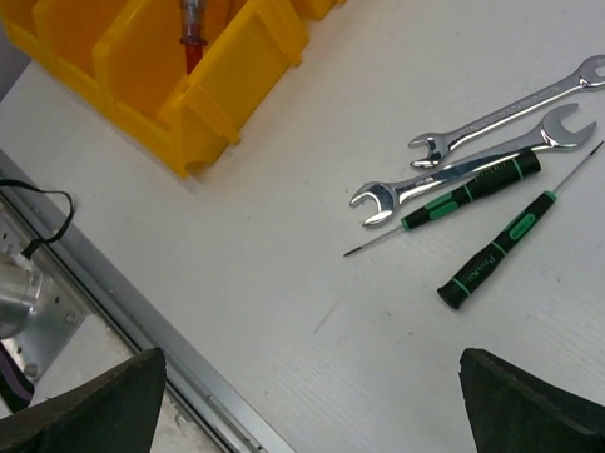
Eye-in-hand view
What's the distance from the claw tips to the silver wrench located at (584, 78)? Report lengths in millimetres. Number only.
311
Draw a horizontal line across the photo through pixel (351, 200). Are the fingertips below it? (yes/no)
yes
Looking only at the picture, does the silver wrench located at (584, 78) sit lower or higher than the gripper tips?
higher
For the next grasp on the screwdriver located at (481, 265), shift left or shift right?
right
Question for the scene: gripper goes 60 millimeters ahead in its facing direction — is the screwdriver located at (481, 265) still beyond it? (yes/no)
yes
